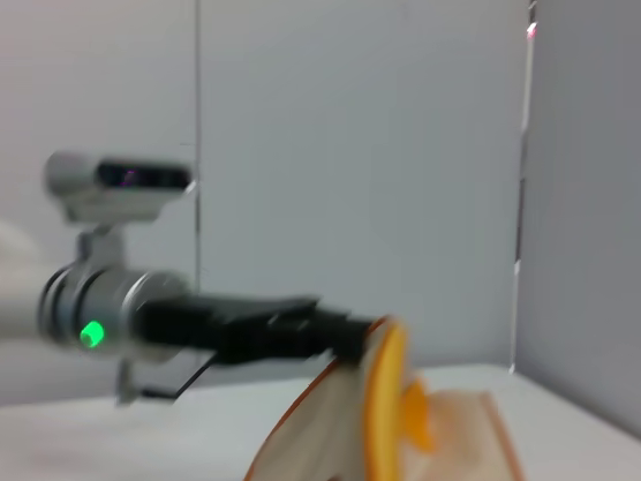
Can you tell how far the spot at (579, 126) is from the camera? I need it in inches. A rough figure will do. It's roughly 32 inches from the lens.
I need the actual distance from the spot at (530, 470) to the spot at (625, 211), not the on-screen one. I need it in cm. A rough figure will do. 30 centimetres or so.
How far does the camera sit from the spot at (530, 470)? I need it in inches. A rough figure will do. 24 inches or so.
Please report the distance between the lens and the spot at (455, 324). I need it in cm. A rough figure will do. It's 92 centimetres away.
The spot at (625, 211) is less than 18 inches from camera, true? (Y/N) N.
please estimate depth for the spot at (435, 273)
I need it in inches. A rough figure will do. Looks like 36 inches.
